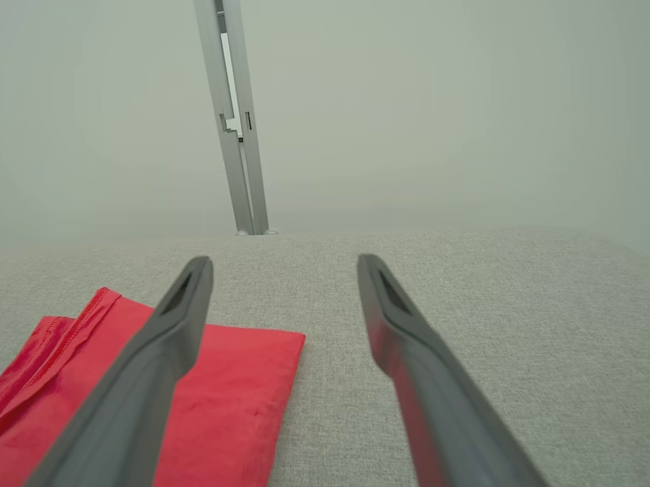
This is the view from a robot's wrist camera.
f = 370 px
[request] the depth at pixel (336, 53)? No need to be exact. Write numbers in words.
[reply] twenty-six inches
[request] Estimate how far from the lens pixel (522, 178) is. No need to be exact. Write numbers in words.
[reply] thirty-one inches
[request] Determine whether pixel (366, 47) or pixel (89, 353) is closer to the camera.
[reply] pixel (89, 353)
